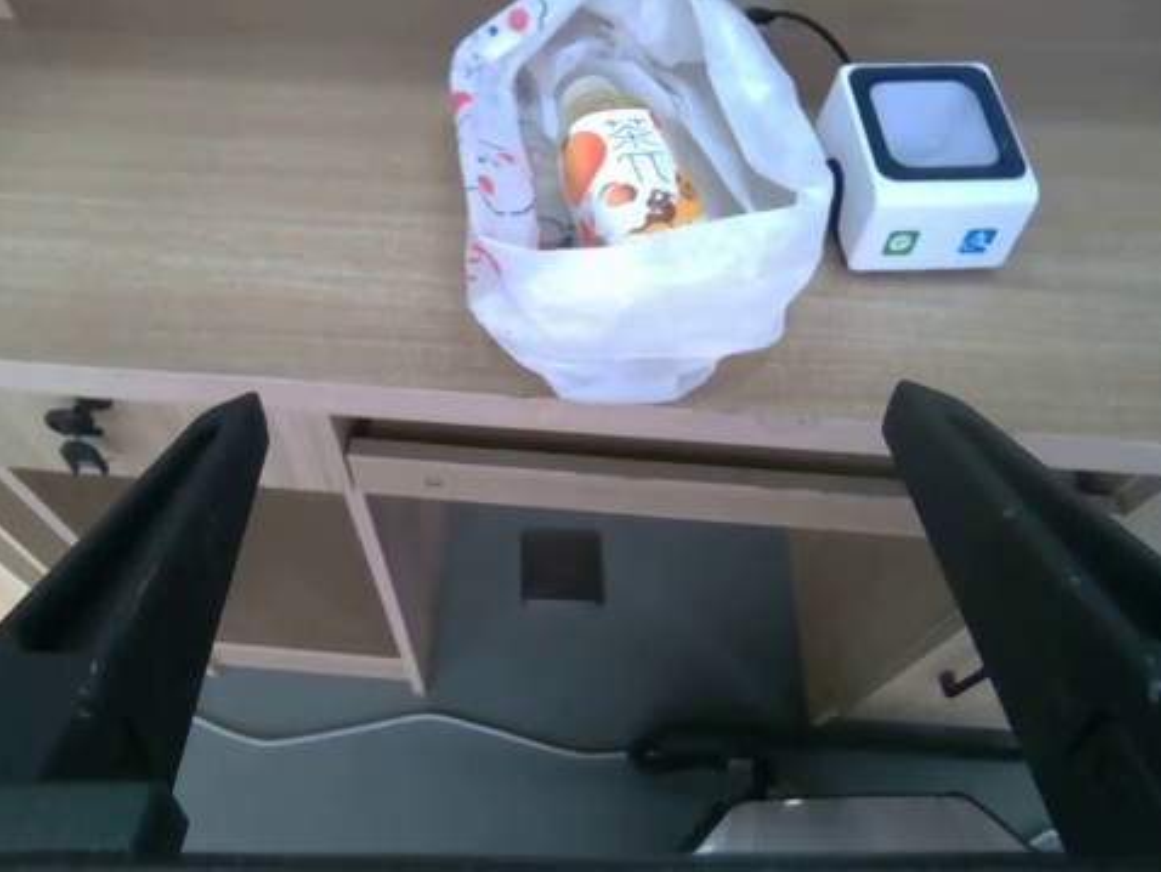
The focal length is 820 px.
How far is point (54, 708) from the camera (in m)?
0.07
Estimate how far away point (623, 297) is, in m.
0.36
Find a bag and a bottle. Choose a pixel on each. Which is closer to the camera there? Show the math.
Bag: pixel (620, 316), depth ≈ 37.0 cm
Bottle: pixel (630, 190), depth ≈ 42.0 cm
Depths: 37.0 < 42.0
Closer: bag
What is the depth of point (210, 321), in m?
0.45
